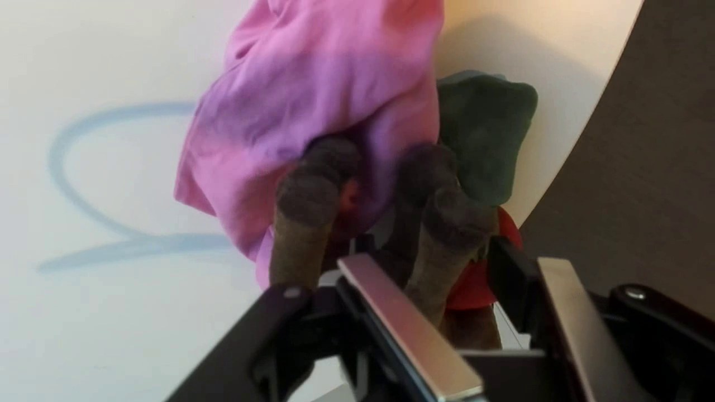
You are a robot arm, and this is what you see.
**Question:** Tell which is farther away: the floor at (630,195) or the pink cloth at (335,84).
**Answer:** floor

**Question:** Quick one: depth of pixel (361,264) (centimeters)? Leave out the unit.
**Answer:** 12.8

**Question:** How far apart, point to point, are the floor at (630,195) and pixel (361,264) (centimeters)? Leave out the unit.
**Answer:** 166.6

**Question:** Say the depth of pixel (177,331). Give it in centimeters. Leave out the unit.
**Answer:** 33.4

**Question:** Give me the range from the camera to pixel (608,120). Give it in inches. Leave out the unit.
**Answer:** 50.6

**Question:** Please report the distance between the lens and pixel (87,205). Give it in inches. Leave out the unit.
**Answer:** 10.0

